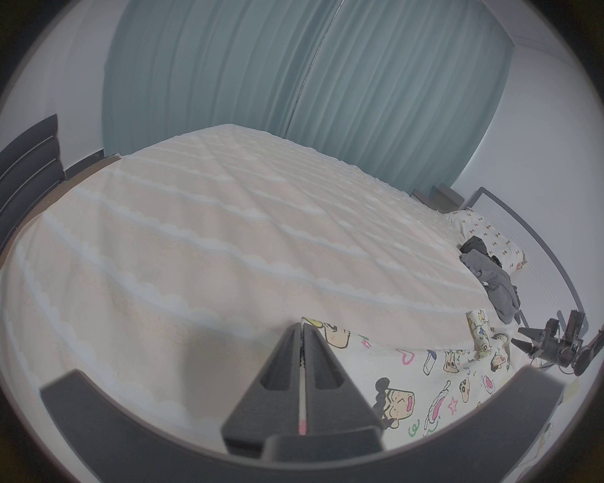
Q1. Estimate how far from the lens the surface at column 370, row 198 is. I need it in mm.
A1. It's about 511 millimetres away.

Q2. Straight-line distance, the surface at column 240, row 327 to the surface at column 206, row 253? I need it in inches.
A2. Around 3.3 inches, point to point.

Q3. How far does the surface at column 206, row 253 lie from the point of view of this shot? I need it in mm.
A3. It's 156 millimetres away.

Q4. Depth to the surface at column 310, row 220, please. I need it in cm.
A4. Around 27.0 centimetres.

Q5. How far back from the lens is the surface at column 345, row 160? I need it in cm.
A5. Around 112.2 centimetres.

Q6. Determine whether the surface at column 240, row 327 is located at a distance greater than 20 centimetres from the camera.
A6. No.

